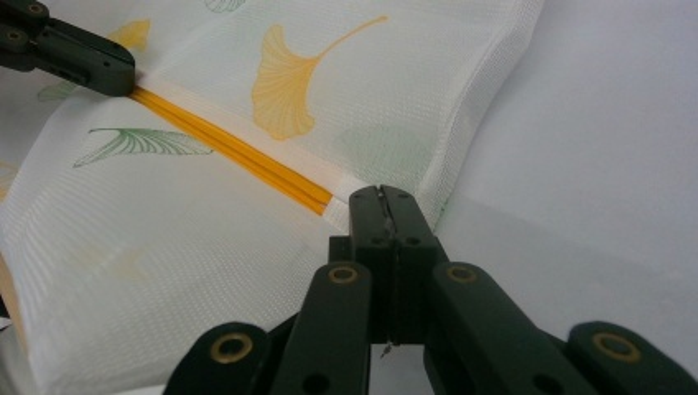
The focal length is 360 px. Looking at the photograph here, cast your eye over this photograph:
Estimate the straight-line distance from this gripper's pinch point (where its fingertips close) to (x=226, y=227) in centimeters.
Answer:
5.0

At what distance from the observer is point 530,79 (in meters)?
0.11

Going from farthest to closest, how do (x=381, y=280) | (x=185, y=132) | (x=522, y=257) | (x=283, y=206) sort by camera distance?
(x=185, y=132), (x=283, y=206), (x=522, y=257), (x=381, y=280)

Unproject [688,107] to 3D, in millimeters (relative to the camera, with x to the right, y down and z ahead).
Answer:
(87, -23, 91)

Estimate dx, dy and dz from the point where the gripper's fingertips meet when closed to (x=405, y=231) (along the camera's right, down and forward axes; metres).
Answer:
(0.003, 0.001, -0.036)

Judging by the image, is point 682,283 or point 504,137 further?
point 504,137

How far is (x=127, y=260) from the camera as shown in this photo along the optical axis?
5.35 inches

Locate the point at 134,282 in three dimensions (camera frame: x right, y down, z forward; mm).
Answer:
(-77, 31, 127)

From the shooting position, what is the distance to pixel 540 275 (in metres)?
0.09

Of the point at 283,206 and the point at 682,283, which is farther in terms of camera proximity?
the point at 283,206

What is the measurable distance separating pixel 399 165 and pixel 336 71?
0.06 m

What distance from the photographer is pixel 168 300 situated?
0.378ft

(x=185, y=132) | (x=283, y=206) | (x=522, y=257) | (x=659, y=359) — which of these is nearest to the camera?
(x=659, y=359)

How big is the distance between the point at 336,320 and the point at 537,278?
0.06 metres

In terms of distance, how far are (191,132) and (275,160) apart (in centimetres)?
6.8

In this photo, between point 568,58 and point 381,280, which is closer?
point 381,280

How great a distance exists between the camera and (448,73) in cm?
12.1

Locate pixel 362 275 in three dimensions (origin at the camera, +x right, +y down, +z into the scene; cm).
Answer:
(0.3, 1.4, 6.6)

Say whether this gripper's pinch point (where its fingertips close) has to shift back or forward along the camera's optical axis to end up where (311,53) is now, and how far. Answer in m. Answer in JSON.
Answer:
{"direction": "forward", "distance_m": 0.039}

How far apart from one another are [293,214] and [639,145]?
9.6cm

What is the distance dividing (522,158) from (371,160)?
0.04 metres

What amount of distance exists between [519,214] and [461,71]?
5.2cm

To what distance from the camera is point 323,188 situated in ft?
0.35

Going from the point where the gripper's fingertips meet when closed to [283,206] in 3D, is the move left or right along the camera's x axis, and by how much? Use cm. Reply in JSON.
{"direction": "left", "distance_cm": 2.9}

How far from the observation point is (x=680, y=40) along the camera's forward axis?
0.319 feet

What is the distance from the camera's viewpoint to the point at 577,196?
0.309 feet

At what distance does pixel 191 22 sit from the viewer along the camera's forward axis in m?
0.20
